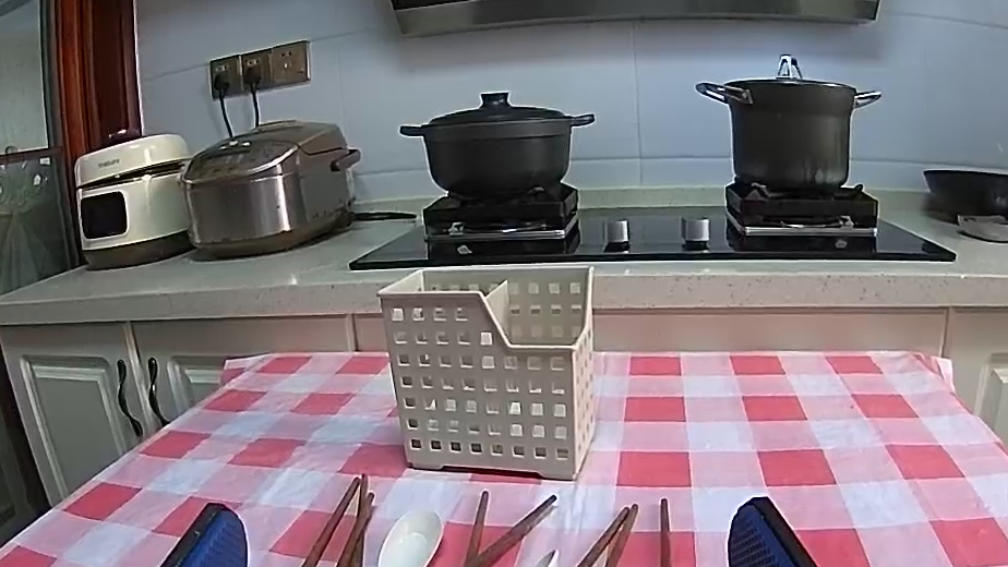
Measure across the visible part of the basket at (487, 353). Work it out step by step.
True span ≈ 16.3 cm
Edges: (486, 268), (488, 468)
Span in pixels = √((488 - 486)² + (468 - 268)²) = 200 px
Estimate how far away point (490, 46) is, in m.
1.252
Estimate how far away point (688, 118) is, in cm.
121.6
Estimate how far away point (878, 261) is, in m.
0.721
